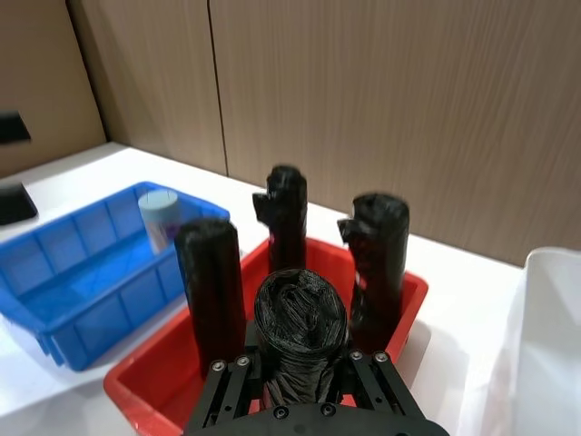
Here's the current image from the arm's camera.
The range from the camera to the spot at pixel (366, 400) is 4.9 in.
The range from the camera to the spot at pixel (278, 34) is 20.3 in.
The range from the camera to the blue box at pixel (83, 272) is 18.2 in.
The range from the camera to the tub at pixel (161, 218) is 17.8 in.
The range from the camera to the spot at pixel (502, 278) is 18.0 in.
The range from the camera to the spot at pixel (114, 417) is 12.1 in.
